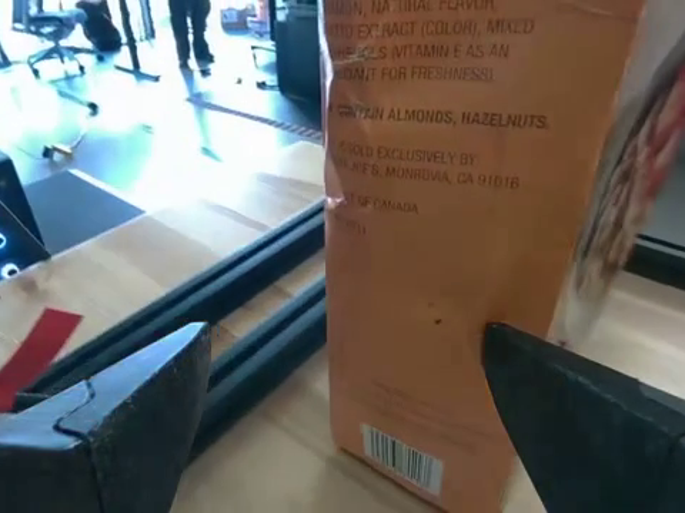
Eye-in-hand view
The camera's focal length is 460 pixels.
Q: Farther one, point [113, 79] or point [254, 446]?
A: point [113, 79]
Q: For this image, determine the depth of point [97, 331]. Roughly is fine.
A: 24 cm
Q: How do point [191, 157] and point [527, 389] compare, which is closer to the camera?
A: point [527, 389]
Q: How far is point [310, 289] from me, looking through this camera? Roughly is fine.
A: 24 cm
